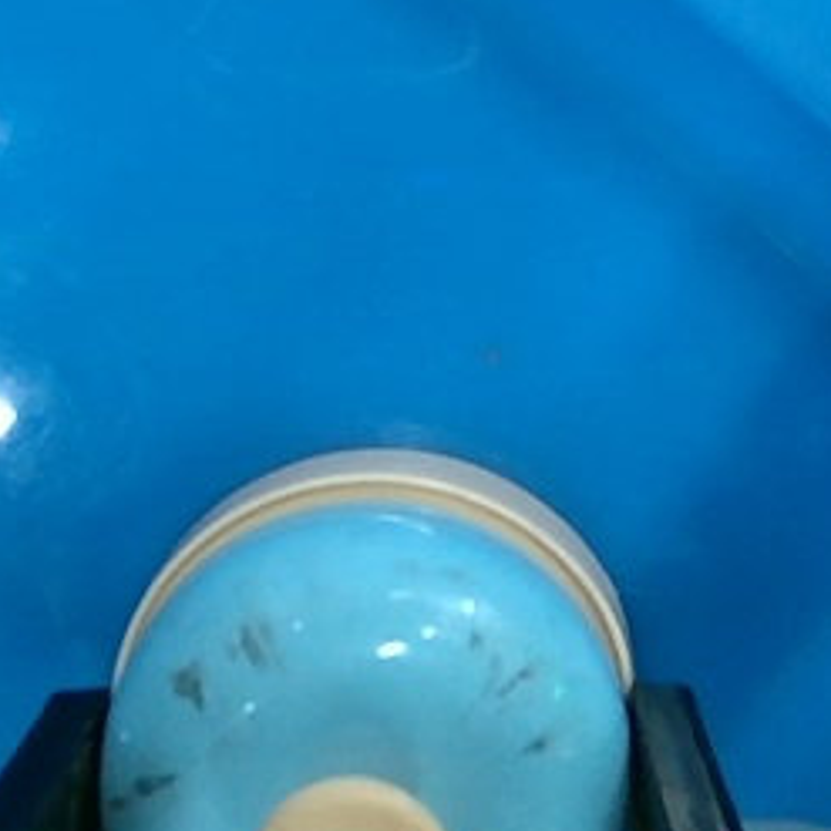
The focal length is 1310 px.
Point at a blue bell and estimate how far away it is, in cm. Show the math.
Pixel: (368, 765)
Opposite edges: (106, 744), (630, 758)
Apparent span = √((630 - 106)² + (758 - 744)²) = 524 px
Real span ≈ 5.5 cm
Distance = focal length × real span / apparent span = 1310 × 5.5 / 524 = 13.8 cm
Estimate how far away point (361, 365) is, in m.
0.162
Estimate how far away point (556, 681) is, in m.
0.133
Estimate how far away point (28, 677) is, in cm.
16.8
